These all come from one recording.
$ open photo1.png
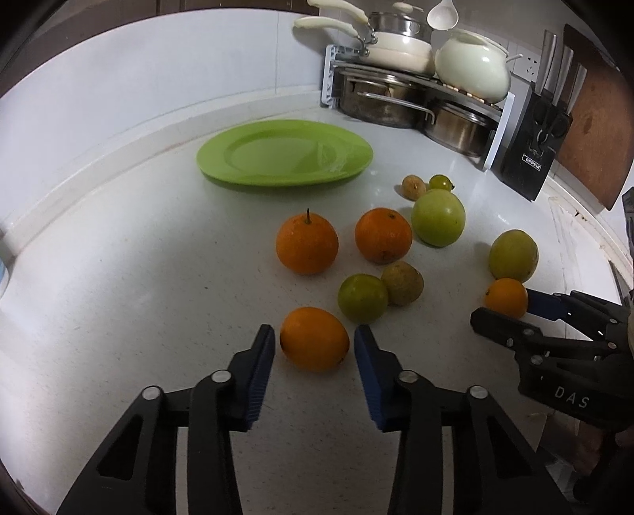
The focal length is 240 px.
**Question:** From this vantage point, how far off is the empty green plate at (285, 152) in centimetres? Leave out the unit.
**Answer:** 29

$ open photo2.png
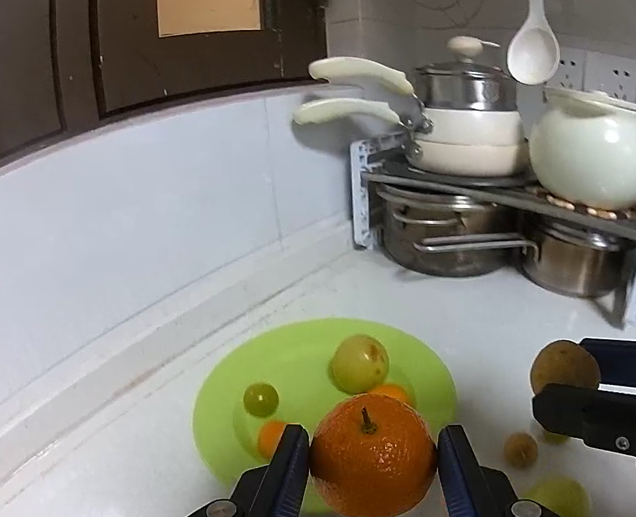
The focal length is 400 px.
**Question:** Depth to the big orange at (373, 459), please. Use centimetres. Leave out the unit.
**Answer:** 10

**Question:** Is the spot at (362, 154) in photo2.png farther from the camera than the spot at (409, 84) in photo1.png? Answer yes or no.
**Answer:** yes

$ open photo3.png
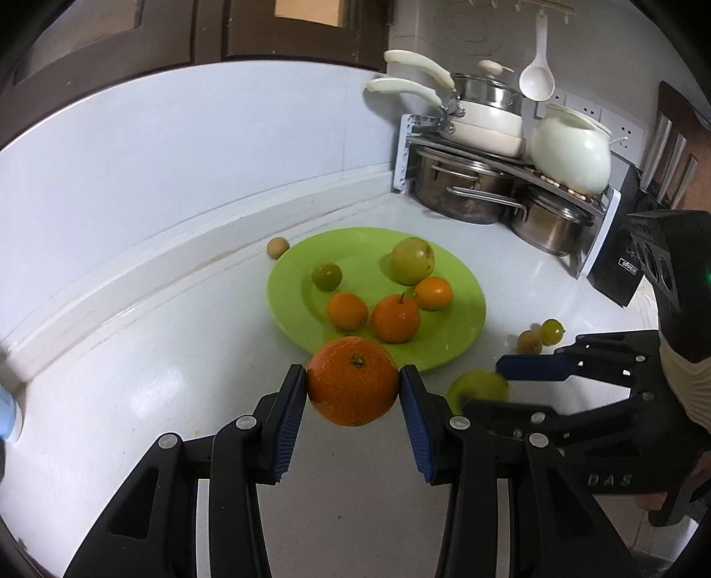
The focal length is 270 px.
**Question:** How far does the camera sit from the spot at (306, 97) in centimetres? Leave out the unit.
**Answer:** 29

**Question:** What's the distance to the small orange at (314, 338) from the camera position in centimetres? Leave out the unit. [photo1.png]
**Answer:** 11

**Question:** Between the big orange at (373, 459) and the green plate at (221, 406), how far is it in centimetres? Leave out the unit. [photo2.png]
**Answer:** 25

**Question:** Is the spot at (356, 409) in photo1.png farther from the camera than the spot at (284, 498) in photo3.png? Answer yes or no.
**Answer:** no

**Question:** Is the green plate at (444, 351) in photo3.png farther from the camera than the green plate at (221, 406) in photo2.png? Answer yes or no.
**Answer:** no

